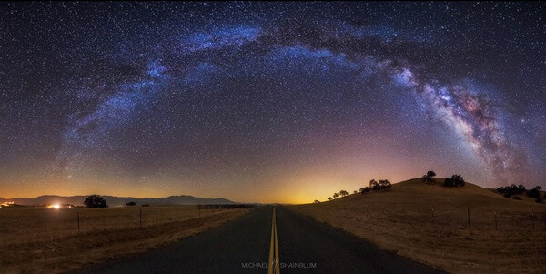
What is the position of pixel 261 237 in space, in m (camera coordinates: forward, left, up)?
(19.55, 0.65, -5.75)

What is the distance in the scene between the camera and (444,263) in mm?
12156

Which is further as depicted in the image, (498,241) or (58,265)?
(498,241)

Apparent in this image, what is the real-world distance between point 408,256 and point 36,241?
69.8 ft

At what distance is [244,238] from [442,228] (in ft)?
55.5

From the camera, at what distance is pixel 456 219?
38.6 metres

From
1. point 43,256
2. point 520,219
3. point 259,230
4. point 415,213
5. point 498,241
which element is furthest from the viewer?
point 415,213

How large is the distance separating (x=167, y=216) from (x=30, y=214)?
25.3m

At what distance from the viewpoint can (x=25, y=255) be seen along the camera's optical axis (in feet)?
52.9

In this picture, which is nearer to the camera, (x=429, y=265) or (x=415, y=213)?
(x=429, y=265)

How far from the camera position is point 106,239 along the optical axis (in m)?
21.5

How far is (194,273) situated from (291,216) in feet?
134

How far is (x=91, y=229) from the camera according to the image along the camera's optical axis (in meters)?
30.3

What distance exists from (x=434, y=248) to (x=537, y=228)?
52.6 feet

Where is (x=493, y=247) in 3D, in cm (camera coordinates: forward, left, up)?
(1725, -1118, -558)

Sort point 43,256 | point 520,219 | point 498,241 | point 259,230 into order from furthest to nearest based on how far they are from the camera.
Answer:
1. point 520,219
2. point 259,230
3. point 498,241
4. point 43,256

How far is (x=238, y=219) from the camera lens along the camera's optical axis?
4153 centimetres

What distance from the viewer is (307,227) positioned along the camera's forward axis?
27312 millimetres

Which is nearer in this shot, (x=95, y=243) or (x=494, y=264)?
(x=494, y=264)

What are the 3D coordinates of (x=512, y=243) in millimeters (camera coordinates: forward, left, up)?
(18453, -12998, -5772)

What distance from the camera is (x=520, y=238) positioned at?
20.1m

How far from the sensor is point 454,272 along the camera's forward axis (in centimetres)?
1059

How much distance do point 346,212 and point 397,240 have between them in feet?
158
